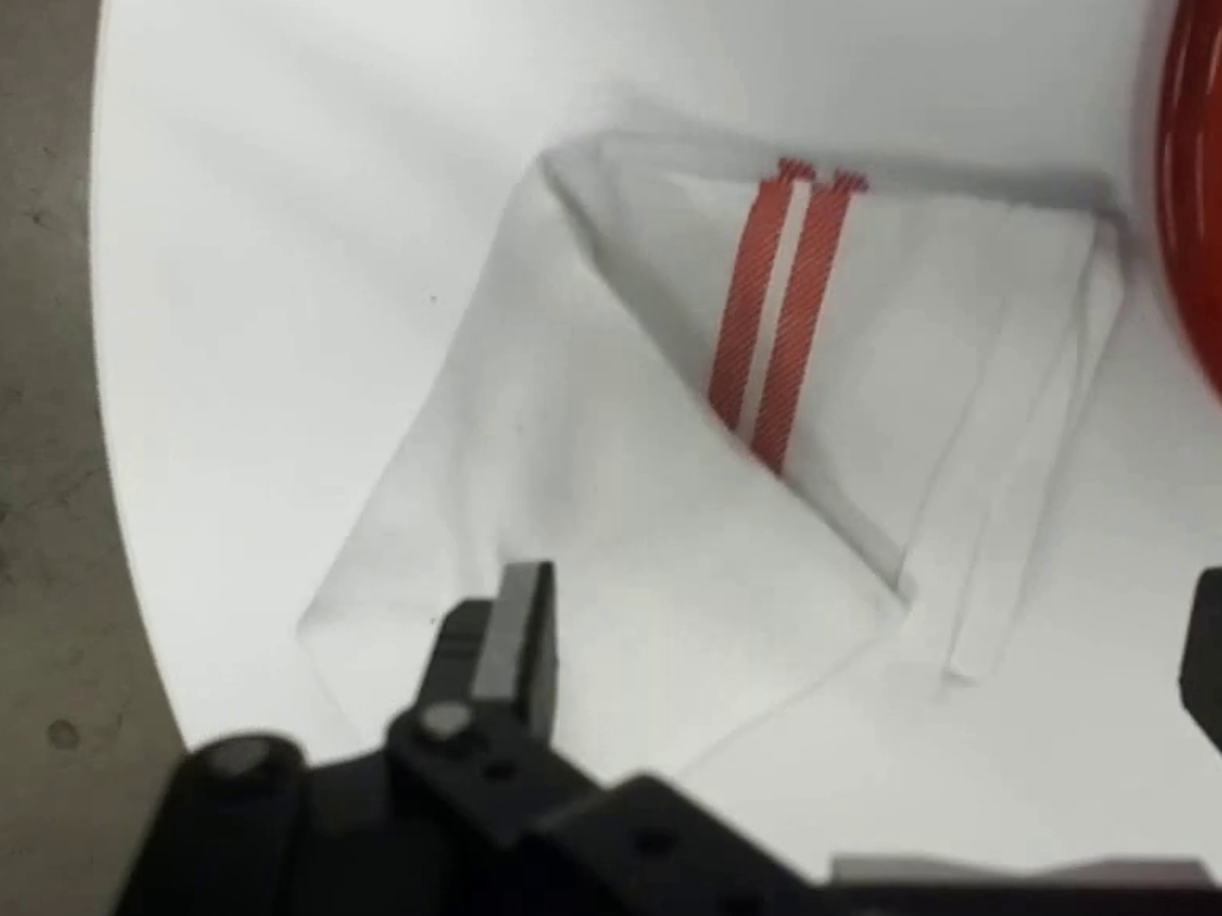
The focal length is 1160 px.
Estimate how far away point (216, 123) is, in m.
0.288
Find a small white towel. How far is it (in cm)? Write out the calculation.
Location: (749, 415)
Edge pixels: (424, 405), (1032, 542)
Span in pixels = √((1032 - 424)² + (542 - 405)²) = 623 px
Actual span ≈ 17.1 cm
Depth = focal length × actual span / span in pixels = 1160 × 17.1 / 623 = 31.8 cm
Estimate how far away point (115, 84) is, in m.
0.284
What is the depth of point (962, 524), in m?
0.317
